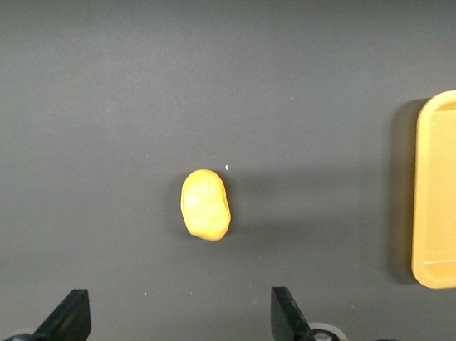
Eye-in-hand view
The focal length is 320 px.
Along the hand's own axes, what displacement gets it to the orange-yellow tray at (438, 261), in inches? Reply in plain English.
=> The fingertips will meet the orange-yellow tray at (438, 261) after a gripper-frame move of 13.5 inches to the right, 2.6 inches down and 11.1 inches forward.
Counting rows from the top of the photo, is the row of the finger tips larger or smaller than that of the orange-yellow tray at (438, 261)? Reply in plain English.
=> The row number is larger for the finger tips.
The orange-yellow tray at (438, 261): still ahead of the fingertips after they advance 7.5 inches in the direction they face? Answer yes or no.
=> yes
